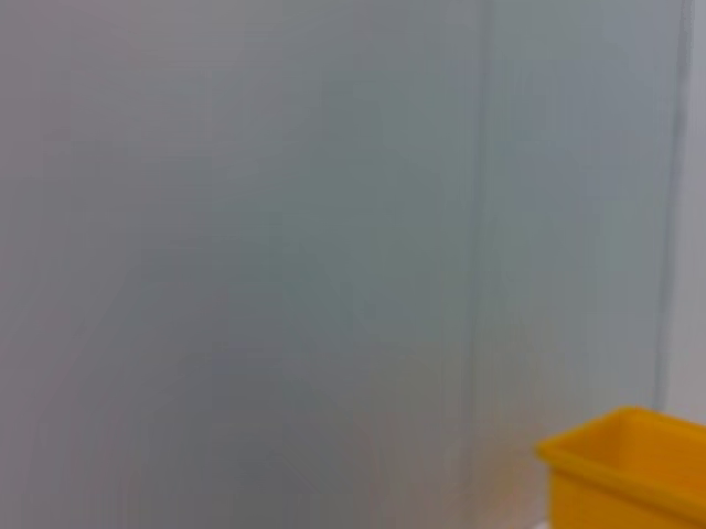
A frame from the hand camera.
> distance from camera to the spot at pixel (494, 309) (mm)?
About 503 mm
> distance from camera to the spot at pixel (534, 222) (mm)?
About 535 mm
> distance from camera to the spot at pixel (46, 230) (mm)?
About 257 mm
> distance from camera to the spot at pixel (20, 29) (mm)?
About 243 mm
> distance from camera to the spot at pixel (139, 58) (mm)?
About 278 mm
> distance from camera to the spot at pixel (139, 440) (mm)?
About 295 mm
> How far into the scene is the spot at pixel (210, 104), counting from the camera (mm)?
About 303 mm
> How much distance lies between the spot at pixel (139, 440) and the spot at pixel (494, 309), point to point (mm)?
About 293 mm
